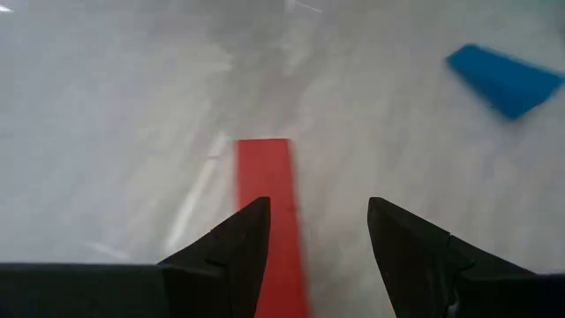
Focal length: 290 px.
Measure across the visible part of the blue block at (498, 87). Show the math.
Real size ≈ 3.6 cm
Opposite edges: (492, 105), (509, 57)
Size in the image = √((509 − 492)² + (105 − 57)²) = 51 px
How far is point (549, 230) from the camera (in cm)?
16.9
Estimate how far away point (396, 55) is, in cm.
20.1
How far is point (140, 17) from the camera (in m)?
0.183
